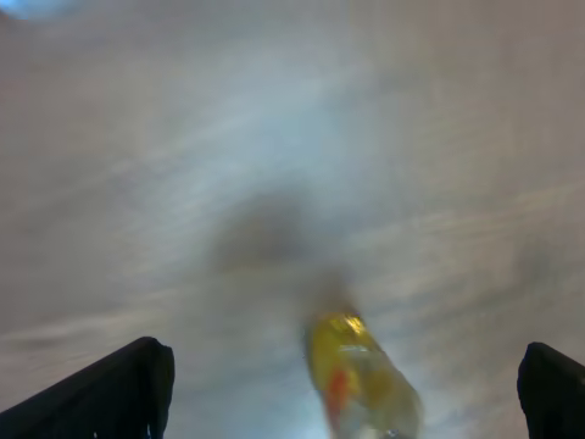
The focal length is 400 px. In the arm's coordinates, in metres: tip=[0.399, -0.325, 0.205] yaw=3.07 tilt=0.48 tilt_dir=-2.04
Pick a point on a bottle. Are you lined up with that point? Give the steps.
Bottle: at (344, 383)
Spot straight below the gripper: (285, 259)
Offset right in the image ≈ 0.030 m
Offset up in the image ≈ -0.064 m
Image right, in the arm's axes = (cos(yaw), sin(yaw)) = (cos(3.07), sin(3.07)) = (-0.997, 0.072)
Image up, in the arm's axes = (-sin(yaw), cos(yaw)) = (-0.072, -0.997)
Move = offset right · image right + offset up · image up = 0.030 · (-0.997, 0.072) + (-0.064) · (-0.072, -0.997) = (-0.025, 0.066) m
New position = tip + move = (0.399, -0.325) + (-0.025, 0.066) = (0.374, -0.259) m
Distance to move = √((-0.025)² + 0.066²) = 0.071 m
Lined up (within 0.02 m)? 0.071 ≥ 0.02, so no
